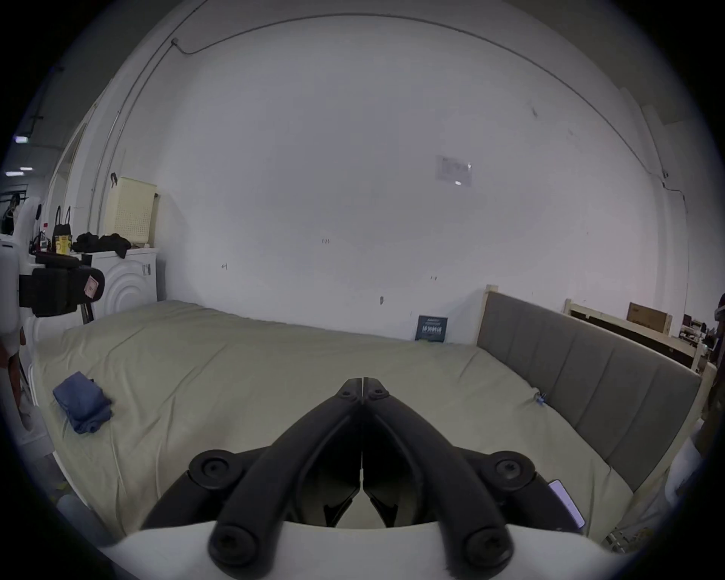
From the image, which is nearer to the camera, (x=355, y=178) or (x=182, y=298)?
(x=355, y=178)

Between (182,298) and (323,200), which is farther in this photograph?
(182,298)

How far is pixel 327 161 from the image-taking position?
1.067m

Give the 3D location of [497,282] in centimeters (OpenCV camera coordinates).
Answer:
(82.0, -4.7, 114.7)

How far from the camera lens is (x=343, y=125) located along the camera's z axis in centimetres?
102.7

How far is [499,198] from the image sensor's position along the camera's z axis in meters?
1.069

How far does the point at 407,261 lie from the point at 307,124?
40.99 inches

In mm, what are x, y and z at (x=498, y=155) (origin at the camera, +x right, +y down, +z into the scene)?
(874, -869, 1020)

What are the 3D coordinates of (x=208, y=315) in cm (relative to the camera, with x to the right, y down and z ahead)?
(-85.3, 13.9, 98.6)

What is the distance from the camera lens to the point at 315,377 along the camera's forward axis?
647mm

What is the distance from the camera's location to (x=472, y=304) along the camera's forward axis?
3.839ft

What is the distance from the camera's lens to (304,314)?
1197 millimetres

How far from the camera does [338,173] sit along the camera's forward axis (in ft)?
3.539

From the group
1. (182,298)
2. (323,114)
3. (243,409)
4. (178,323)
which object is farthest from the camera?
(182,298)

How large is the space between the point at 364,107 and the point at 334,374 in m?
1.440

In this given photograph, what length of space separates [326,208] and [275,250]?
1.236ft

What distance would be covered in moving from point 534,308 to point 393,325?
0.740 metres

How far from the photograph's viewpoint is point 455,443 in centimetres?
39.8

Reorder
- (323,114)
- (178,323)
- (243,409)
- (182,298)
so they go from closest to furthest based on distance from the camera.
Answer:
(243,409) → (178,323) → (323,114) → (182,298)

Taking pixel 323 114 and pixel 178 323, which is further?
pixel 323 114

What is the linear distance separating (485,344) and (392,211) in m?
0.868

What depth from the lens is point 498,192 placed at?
1063 millimetres

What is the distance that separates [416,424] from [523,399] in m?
0.730
